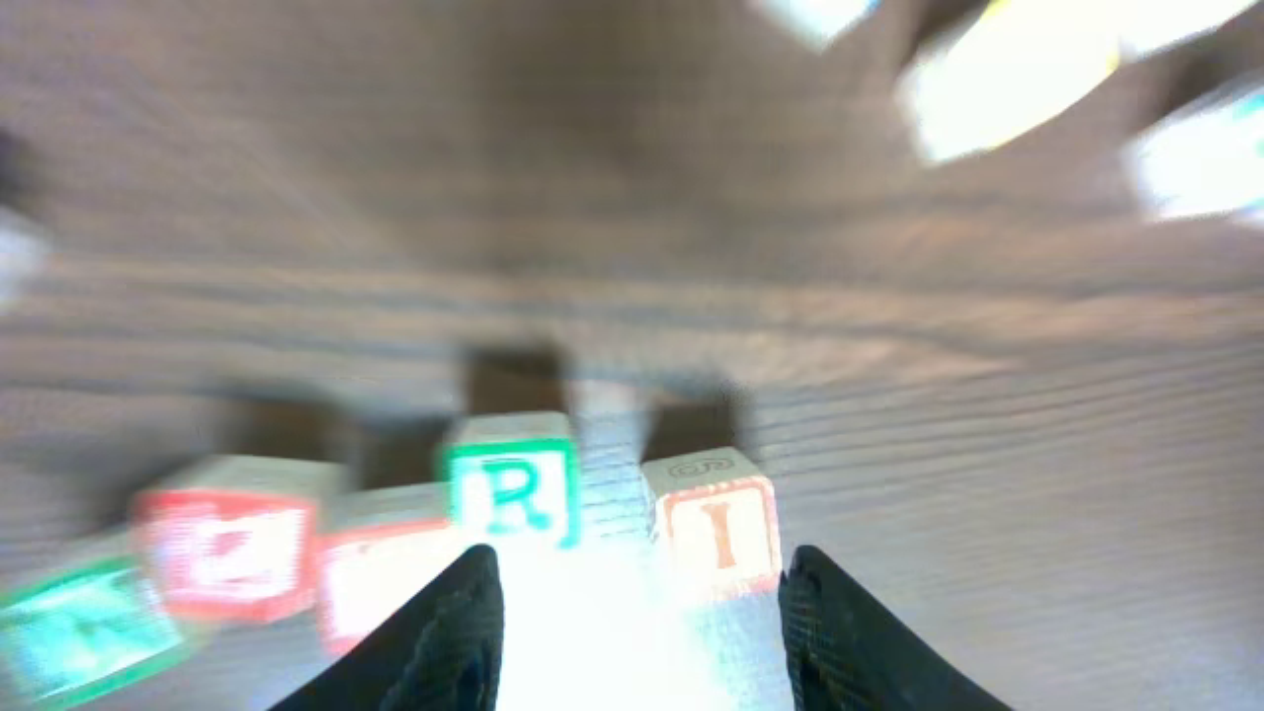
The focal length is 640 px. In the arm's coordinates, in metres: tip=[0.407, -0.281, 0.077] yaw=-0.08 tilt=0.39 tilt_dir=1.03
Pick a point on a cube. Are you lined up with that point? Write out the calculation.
Cube: at (708, 490)
Spot straight below the gripper: (578, 447)
Error right in the image ≈ 0.027 m
Error up in the image ≈ -0.005 m
Image right, in the arm's axes = (cos(yaw), sin(yaw)) = (cos(-0.08), sin(-0.08)) = (0.997, -0.080)
Image up, in the arm's axes = (-sin(yaw), cos(yaw)) = (0.080, 0.997)
Move = error right × image right + error up × image up = 0.027 × (0.997, -0.080) + (-0.005) × (0.080, 0.997) = (0.027, -0.007) m
Target = tip + move = (0.407, -0.281) + (0.027, -0.007) = (0.434, -0.288) m
Length of the move = √(0.027² + (-0.007)²) = 0.028 m
Lined up (within 0.02 m)? 0.028 ≥ 0.02, so no
